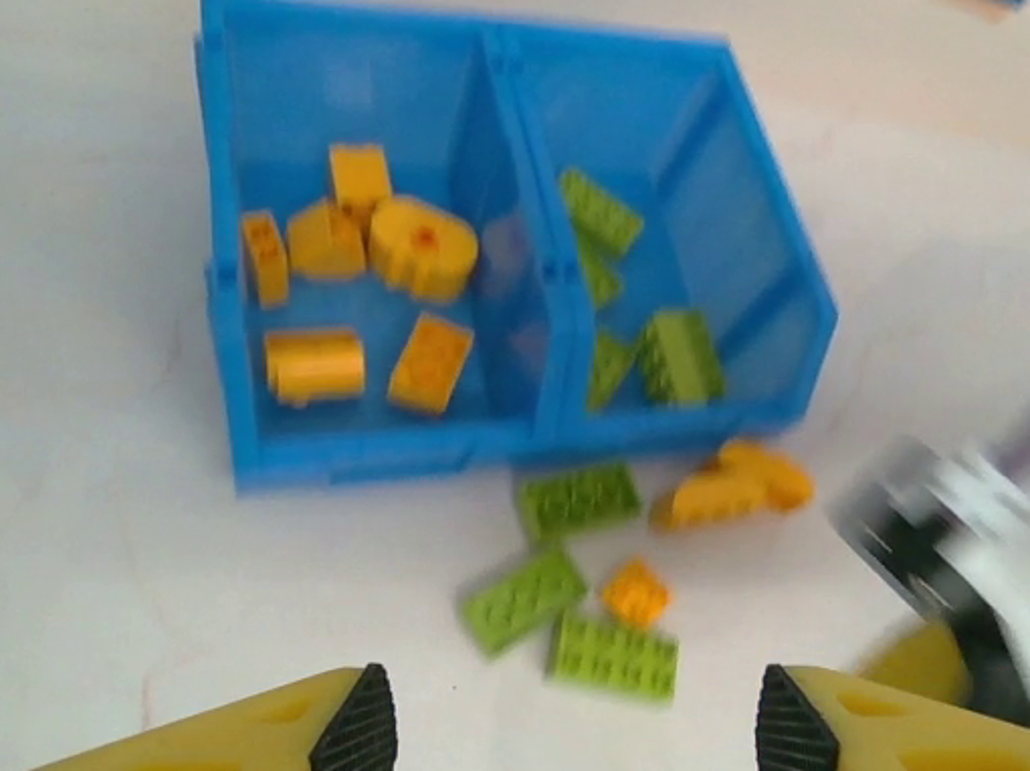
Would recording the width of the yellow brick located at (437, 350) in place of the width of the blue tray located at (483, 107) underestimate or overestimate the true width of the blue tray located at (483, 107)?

Underestimate

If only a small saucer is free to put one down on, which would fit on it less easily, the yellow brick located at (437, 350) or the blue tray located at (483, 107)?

The blue tray

